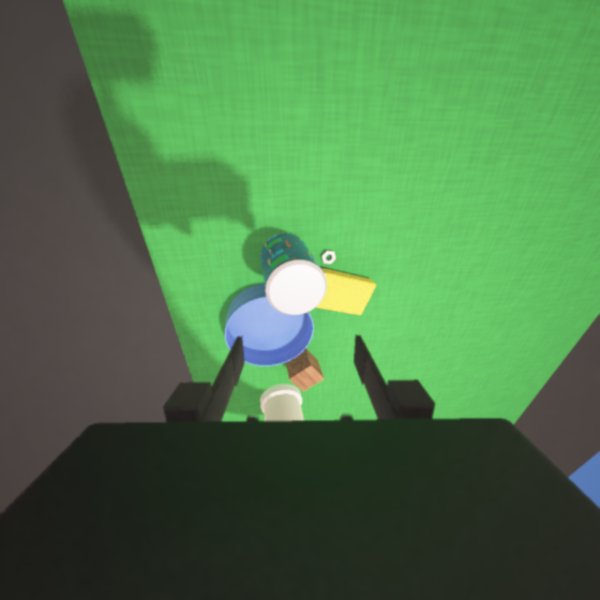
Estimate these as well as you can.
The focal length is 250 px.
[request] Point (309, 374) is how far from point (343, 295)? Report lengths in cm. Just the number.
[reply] 16.5
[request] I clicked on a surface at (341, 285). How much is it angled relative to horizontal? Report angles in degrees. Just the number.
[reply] 0
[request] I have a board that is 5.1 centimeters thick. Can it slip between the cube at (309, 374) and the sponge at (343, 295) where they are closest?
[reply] Yes.
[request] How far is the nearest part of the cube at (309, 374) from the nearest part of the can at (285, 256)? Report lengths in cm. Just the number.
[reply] 16.1
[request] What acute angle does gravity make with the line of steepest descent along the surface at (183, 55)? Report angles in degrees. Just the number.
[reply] 90
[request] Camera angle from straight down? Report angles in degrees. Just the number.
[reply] 34
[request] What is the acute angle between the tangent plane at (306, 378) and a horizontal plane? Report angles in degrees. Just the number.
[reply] 0
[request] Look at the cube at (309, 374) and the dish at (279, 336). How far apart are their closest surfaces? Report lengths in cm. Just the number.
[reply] 3.2
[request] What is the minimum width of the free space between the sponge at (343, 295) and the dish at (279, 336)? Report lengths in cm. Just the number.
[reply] 0.8
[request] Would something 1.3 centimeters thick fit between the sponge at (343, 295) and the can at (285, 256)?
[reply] Yes.
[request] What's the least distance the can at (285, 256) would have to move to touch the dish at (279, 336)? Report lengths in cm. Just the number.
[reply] 1.2
